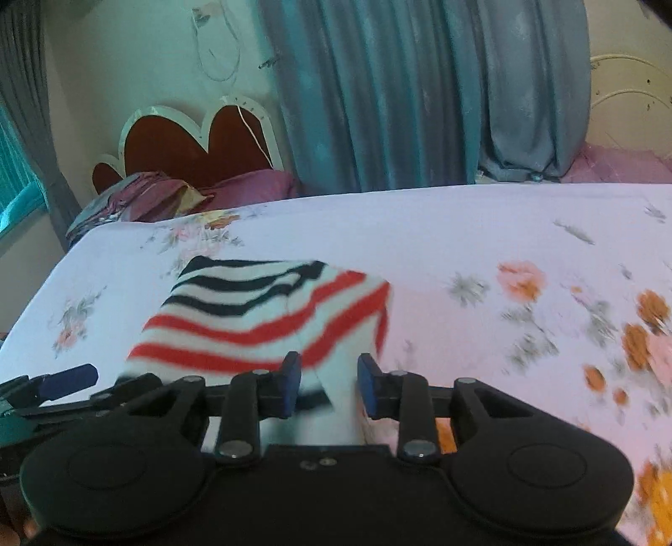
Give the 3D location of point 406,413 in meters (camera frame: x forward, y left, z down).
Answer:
(0.074, -0.019, 0.033)

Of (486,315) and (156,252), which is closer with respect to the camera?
(486,315)

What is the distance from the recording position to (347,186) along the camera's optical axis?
56.59 inches

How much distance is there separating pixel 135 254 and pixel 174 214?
0.978m

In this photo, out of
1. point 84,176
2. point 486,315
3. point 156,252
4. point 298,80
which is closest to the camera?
point 486,315

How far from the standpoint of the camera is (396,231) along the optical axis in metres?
0.373

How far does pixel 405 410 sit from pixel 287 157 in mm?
1508

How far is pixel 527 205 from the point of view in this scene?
1.181 ft

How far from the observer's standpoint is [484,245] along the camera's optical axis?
1.037ft

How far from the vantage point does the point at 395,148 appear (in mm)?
1282

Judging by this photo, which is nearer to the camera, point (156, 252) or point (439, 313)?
point (439, 313)

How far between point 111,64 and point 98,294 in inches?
68.37

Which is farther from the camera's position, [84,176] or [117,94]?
[84,176]

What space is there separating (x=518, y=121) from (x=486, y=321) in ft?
4.073

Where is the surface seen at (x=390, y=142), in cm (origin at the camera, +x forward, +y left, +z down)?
(126.4, -25.4, -63.1)

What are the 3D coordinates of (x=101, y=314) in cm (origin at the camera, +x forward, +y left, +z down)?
(36.0, 33.3, 4.1)

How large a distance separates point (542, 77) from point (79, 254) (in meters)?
1.664

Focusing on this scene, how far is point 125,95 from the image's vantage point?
4.083ft

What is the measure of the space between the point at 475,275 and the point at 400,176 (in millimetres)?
1197

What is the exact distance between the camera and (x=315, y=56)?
1056mm

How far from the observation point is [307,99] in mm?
1199

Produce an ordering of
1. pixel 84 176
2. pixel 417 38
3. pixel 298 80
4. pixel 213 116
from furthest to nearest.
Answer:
pixel 84 176, pixel 213 116, pixel 298 80, pixel 417 38

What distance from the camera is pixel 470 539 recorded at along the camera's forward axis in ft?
0.108
